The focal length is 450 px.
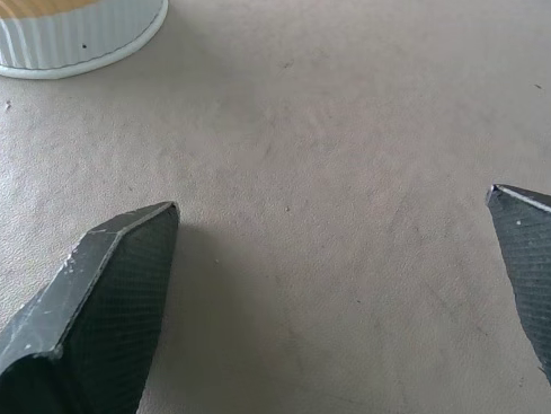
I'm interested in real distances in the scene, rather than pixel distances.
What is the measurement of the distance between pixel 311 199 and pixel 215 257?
0.028 meters

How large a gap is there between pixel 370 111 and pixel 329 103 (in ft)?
0.040

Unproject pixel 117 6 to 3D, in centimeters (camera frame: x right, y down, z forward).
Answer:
(-4.4, -5.7, 12.5)

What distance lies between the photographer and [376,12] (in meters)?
0.159

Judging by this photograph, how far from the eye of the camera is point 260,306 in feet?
0.320

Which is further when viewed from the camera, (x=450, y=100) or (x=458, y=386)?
(x=450, y=100)

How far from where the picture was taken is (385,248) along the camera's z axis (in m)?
0.106

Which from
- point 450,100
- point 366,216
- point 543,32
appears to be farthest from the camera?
point 543,32

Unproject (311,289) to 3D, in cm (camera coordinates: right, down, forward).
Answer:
(0.8, 1.8, 10.0)

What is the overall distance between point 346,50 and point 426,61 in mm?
27

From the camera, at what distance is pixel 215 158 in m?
0.118

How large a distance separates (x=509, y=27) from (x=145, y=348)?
6.37 inches

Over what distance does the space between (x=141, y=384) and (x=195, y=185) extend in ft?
0.161

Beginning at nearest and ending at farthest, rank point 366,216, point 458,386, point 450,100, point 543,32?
1. point 458,386
2. point 366,216
3. point 450,100
4. point 543,32

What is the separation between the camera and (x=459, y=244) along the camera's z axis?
107 millimetres

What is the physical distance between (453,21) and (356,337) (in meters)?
0.125

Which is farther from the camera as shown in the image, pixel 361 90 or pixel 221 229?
pixel 361 90

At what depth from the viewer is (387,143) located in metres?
0.124

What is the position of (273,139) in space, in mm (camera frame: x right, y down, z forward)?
(0, -19, 122)

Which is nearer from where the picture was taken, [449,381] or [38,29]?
[449,381]

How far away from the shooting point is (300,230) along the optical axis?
0.108 m

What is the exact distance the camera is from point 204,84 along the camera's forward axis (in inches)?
5.21

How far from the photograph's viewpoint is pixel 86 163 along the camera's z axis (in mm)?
115
